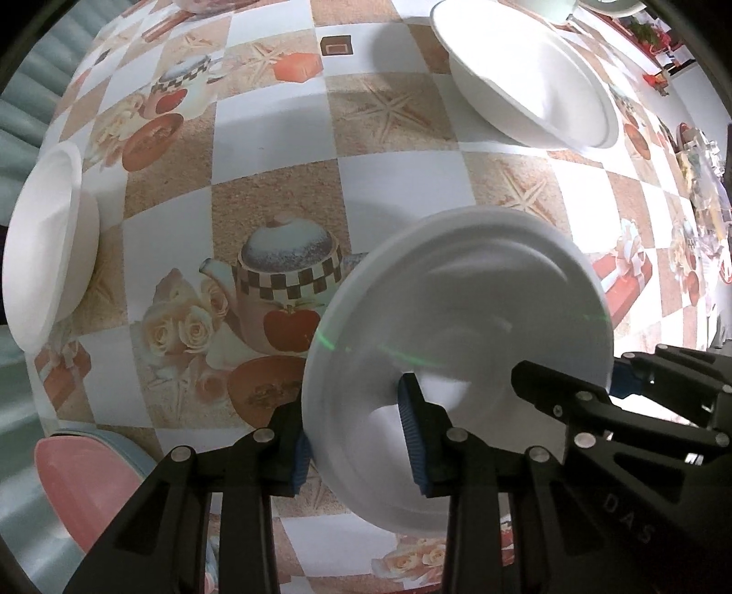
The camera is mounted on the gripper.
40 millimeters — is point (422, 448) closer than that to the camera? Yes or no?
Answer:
no
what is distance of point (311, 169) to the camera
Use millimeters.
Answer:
132 millimeters
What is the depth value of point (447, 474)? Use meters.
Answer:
0.064 meters
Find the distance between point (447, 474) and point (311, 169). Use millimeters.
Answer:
144 millimeters
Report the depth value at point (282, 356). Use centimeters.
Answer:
13.6 centimeters
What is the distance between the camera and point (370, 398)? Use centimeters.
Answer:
11.4 centimeters
